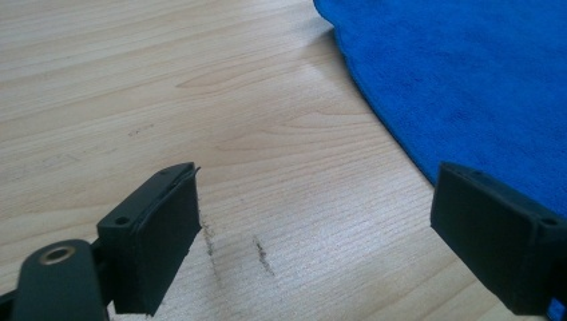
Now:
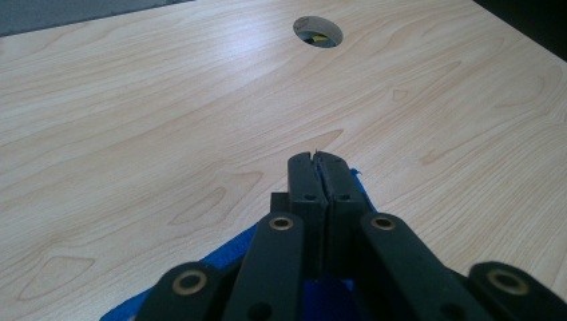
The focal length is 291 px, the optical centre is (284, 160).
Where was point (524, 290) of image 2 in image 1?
on the gripper
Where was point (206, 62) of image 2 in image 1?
out of view
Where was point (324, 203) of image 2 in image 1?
on the gripper
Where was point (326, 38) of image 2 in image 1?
out of view
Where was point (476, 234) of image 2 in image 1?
out of view
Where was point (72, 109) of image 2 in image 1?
out of view
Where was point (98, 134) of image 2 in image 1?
out of view
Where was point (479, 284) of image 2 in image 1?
on the gripper
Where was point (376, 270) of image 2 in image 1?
on the gripper
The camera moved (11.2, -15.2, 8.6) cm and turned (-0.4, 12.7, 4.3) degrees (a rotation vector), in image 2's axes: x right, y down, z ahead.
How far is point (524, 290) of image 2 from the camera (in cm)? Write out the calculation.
In image 1: it moves with the camera, so can't triangulate
Depth ~ 5.4 cm
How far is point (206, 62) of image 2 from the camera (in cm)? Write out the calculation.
In image 1: out of view, so can't triangulate
Depth ~ 23.0 cm
